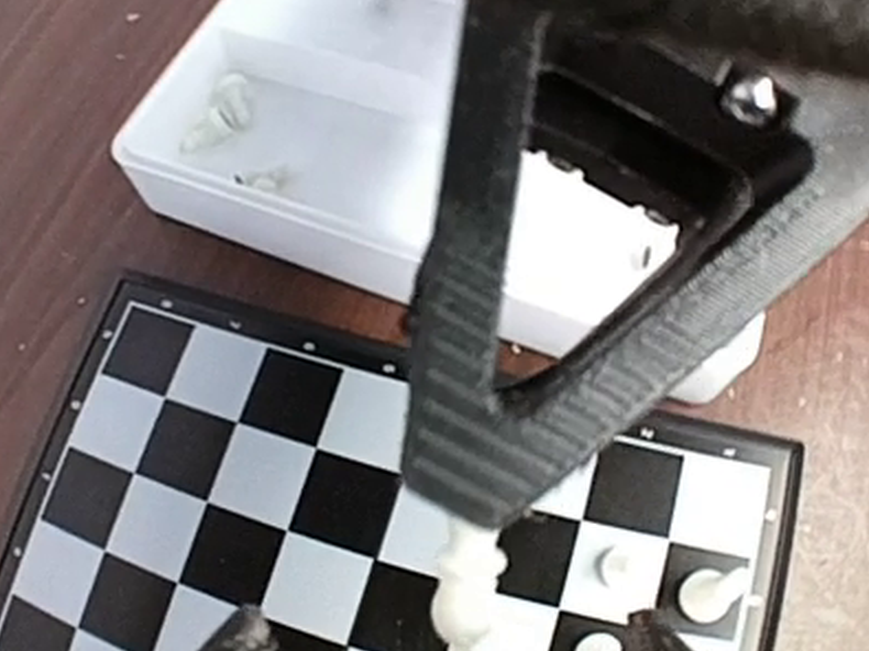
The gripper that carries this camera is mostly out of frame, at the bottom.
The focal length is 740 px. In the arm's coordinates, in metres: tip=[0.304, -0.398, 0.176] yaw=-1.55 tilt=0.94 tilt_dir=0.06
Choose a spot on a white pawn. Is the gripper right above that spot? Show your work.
White pawn: pixel (711, 592)
Spot straight below the gripper: (450, 646)
Offset right in the image ~ 0.081 m
Offset up in the image ~ 0.014 m
Image right, in the arm's axes = (cos(yaw), sin(yaw)) = (cos(-1.55), sin(-1.55)) = (0.021, -1.000)
Image up, in the arm's axes = (-sin(yaw), cos(yaw)) = (1.000, 0.021)
Move = offset right * image right + offset up * image up = 0.081 * (0.021, -1.000) + 0.014 * (1.000, 0.021) = (0.016, -0.081) m
Target = tip + move = (0.304, -0.398) + (0.016, -0.081) = (0.320, -0.479) m
Length of the move = sqrt(0.016**2 + (-0.081)**2) = 0.083 m
Lined up (within 0.02 m)? 0.083 >= 0.02, so no
